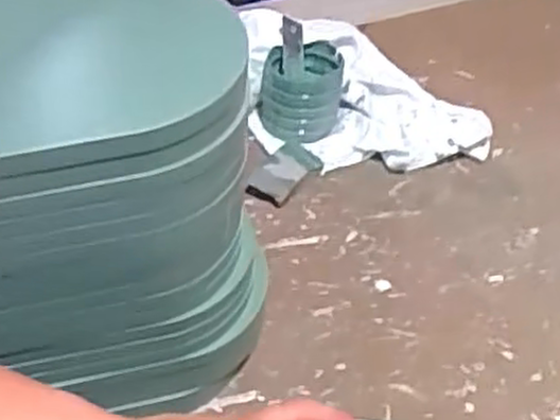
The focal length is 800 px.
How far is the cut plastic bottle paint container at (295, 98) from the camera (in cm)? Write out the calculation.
Edge pixels: (306, 43), (306, 144)
True size ≈ 8.6 cm
Size in pixels = 144 − 43 = 101 px
Depth = focal length × true size / size in pixels = 800 × 8.6 / 101 = 68.1 cm
